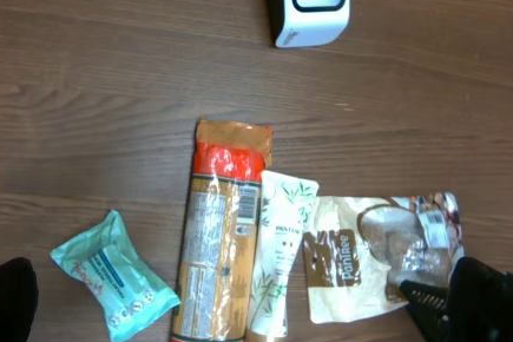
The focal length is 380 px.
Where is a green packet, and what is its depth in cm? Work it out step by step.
Location: (98, 260)
Endpoints: (83, 233), (148, 324)
Apparent size = sqrt((148 - 83)^2 + (324 - 233)^2) = 112 px
Actual size ≈ 12.4 cm
Depth = focal length * actual size / apparent size = 380 * 12.4 / 112 = 42.1 cm
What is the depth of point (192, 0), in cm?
50.0
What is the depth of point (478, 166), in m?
0.581
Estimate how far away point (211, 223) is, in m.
0.443
